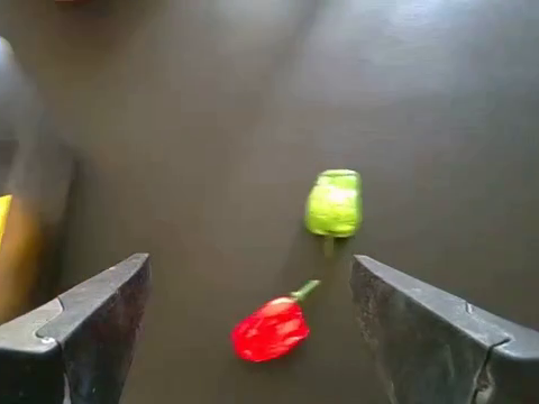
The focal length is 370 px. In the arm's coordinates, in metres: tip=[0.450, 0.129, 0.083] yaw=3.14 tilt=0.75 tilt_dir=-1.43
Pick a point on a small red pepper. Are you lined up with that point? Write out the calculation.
Small red pepper: pixel (273, 330)
Going straight down, the gripper lands at: (261, 305)
Error right in the image ≈ 0.005 m
Error up in the image ≈ -0.013 m
Image right, in the arm's axes = (cos(yaw), sin(yaw)) = (cos(3.14), sin(3.14)) = (-1.000, 0.002)
Image up, in the arm's axes = (-sin(yaw), cos(yaw)) = (-0.002, -1.000)
Move = error right * image right + error up * image up = 0.005 * (-1.000, 0.002) + (-0.013) * (-0.002, -1.000) = (-0.005, 0.013) m
New position = tip + move = (0.450, 0.129) + (-0.005, 0.013) = (0.445, 0.142) m
Distance to move = sqrt((-0.005)^2 + 0.013^2) = 0.014 m
Lined up (within 0.02 m)? 0.014 < 0.02, so yes
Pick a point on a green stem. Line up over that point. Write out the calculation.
Green stem: pixel (312, 284)
Going straight down, the gripper lands at: (261, 305)
Error right in the image ≈ 0.027 m
Error up in the image ≈ 0.010 m
Image right, in the arm's axes = (cos(yaw), sin(yaw)) = (cos(3.14), sin(3.14)) = (-1.000, 0.002)
Image up, in the arm's axes = (-sin(yaw), cos(yaw)) = (-0.002, -1.000)
Move = error right * image right + error up * image up = 0.027 * (-1.000, 0.002) + 0.010 * (-0.002, -1.000) = (-0.027, -0.010) m
New position = tip + move = (0.450, 0.129) + (-0.027, -0.010) = (0.423, 0.119) m
Distance to move = sqrt((-0.027)^2 + (-0.010)^2) = 0.029 m
Lined up before the move (within 0.02 m)? 0.029 >= 0.02, so no
